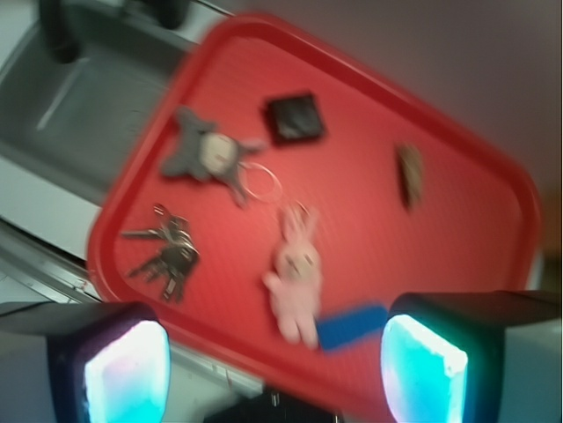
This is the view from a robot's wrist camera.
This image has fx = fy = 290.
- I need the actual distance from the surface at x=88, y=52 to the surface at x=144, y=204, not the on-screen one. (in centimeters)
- around 18.5cm
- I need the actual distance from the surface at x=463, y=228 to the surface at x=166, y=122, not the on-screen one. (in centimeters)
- around 30.8cm
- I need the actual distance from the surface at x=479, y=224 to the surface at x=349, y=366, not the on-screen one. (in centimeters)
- around 20.2cm
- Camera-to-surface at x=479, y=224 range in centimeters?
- around 29.7cm
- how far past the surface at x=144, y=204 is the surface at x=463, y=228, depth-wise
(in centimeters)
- around 4.6cm
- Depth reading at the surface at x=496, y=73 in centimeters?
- around 23.9cm
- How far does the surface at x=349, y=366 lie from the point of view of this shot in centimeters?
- around 25.7cm
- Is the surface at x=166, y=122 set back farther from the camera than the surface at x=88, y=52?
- no
